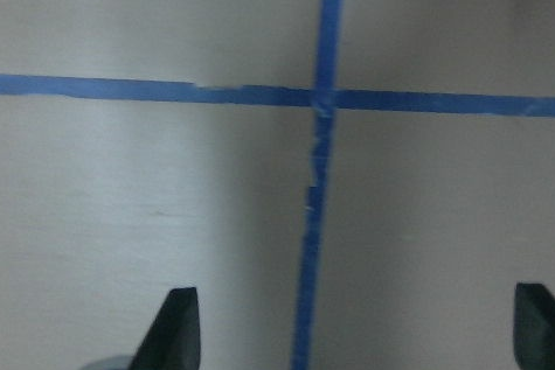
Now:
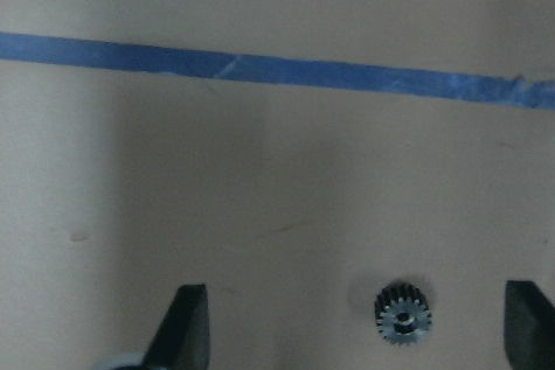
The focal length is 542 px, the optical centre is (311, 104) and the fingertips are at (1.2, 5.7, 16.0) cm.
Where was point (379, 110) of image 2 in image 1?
out of view
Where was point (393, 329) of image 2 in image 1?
out of view
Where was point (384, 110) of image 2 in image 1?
out of view
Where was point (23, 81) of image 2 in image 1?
[381, 124]
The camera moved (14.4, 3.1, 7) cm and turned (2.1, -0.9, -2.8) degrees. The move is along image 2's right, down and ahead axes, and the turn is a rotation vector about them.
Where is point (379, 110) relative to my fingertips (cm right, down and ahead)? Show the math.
Same point in image 1: out of view, so can't triangulate
Depth ~ 20.3 cm
Right of the camera = (x - centre x) * depth / focal length = (379 - 311) * 20.3 / 542 = 2.5 cm
Down from the camera = (y - centre y) * depth / focal length = (110 - 104) * 20.3 / 542 = 0.2 cm
Offset = (right, down, depth) - fingertips = (2.5, 0.2, 20.3) - (1.2, 5.7, 16.0) = (1.3, -5.5, 4.3) cm
Would closing now pinch that exact spot? no
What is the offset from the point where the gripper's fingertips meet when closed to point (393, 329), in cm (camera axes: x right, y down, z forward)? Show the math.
Same point in image 1: out of view, so can't triangulate
Depth ~ 21.3 cm
Right of the camera = (x - centre x) * depth / focal length = (393 - 311) * 21.3 / 542 = 3.2 cm
Down from the camera = (y - centre y) * depth / focal length = (329 - 104) * 21.3 / 542 = 8.8 cm
Offset = (right, down, depth) - fingertips = (3.2, 8.8, 21.3) - (1.2, 5.7, 16.0) = (2.0, 3.1, 5.3) cm
Would closing now pinch that exact spot? no
